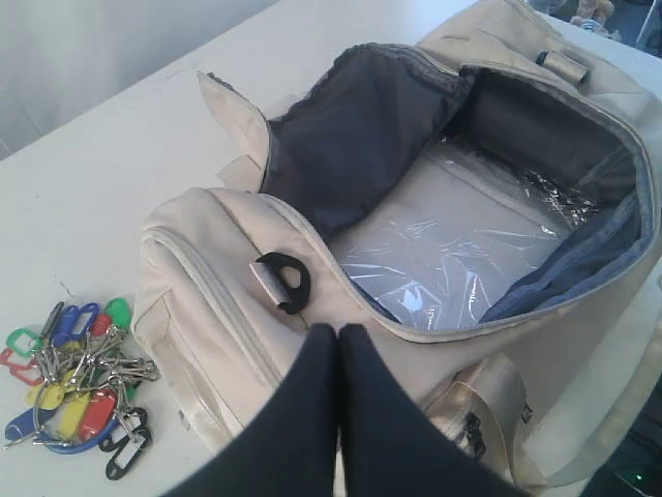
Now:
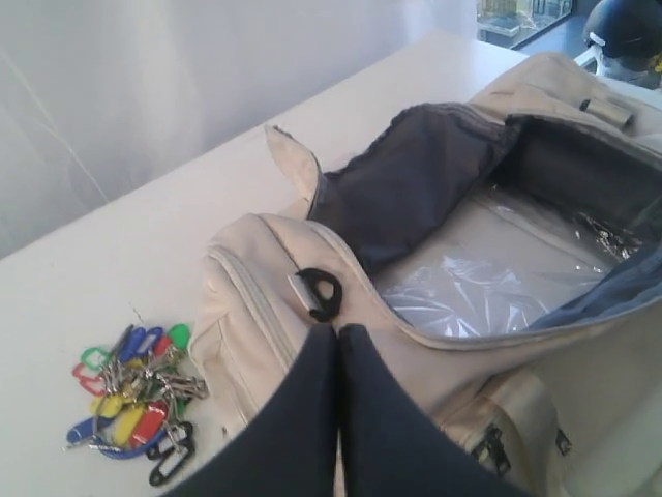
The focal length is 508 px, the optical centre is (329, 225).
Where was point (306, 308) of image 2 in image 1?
[273, 299]
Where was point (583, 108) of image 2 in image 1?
[540, 61]
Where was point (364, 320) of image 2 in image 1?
[337, 311]
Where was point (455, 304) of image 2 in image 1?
[413, 270]
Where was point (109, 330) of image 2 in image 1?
[34, 309]
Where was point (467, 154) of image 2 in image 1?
[421, 109]
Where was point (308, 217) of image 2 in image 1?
[262, 188]
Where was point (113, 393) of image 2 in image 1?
[52, 383]
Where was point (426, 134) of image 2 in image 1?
[375, 82]
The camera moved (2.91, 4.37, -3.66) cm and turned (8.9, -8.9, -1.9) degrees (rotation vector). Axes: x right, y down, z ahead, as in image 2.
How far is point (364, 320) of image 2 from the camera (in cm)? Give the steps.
Match in image 1: (337, 311)
Lens distortion: small
With the camera's turn undone = (337, 311) rotated by (-8.9, 8.9, 1.9) degrees = (414, 399)
Shift in y = 399 - 320 = 79 px
Pixels from centre = 399 - 225 = 174 px
Depth = (focal length · move down - pixels from centre · move ahead) / shift = (508 · 4.37 - 174 · (-3.66)) / 79 = (2219.96 - (-636.84)) / 79 = 2856.8 / 79 = 36.2 cm
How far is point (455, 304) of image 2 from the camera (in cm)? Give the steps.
Match in image 1: (413, 270)
Lens distortion: small
With the camera's turn undone = (413, 270) rotated by (-8.9, 8.9, 1.9) degrees = (498, 359)
Shift in y = 359 - 304 = 55 px
Pixels from centre = 359 - 225 = 134 px
Depth = (focal length · move down - pixels from centre · move ahead) / shift = (508 · 4.37 - 134 · (-3.66)) / 55 = (2219.96 - (-490.44)) / 55 = 2710.4 / 55 = 49.3 cm
